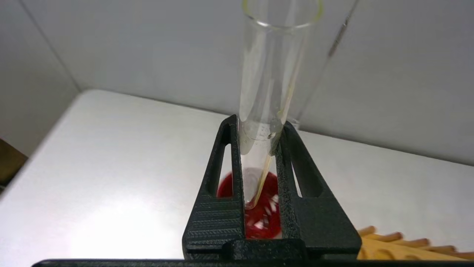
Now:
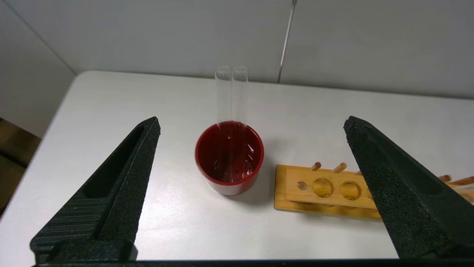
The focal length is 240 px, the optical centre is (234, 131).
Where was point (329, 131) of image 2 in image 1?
[342, 183]
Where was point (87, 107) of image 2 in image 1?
[86, 130]
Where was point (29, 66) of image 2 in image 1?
[27, 78]
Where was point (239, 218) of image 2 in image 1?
out of view
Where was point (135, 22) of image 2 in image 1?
[158, 51]
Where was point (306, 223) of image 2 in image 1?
out of view
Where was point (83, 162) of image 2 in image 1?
[74, 192]
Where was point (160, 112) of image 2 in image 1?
[166, 144]
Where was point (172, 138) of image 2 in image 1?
[178, 174]
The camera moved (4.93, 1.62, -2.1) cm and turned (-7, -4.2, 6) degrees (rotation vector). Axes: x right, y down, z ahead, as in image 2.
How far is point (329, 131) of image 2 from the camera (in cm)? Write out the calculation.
Match in image 1: (342, 183)
Lens distortion: small
Without the rotation = (342, 183) rotated by (7, 4.2, -6) degrees = (365, 142)
Shift in x = 365 - 329 = 36 px
Pixels from centre = 365 - 234 = 131 px
Depth = (focal length * move right - pixels from centre * move ahead) / shift = (240 * 4.93 - 131 * (-2.1)) / 36 = (1183.2 - (-275.1)) / 36 = 1458.3 / 36 = 40.5 cm
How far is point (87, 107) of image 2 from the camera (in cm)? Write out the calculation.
Match in image 1: (86, 130)
Lens distortion: small
Without the rotation = (86, 130) rotated by (7, 4.2, -6) degrees = (108, 115)
Shift in x = 108 - 87 = 21 px
Pixels from centre = 108 - 234 = -126 px
Depth = (focal length * move right - pixels from centre * move ahead) / shift = (240 * 4.93 - (-126) * (-2.1)) / 21 = (1183.2 - 264.6) / 21 = 918.6 / 21 = 43.7 cm
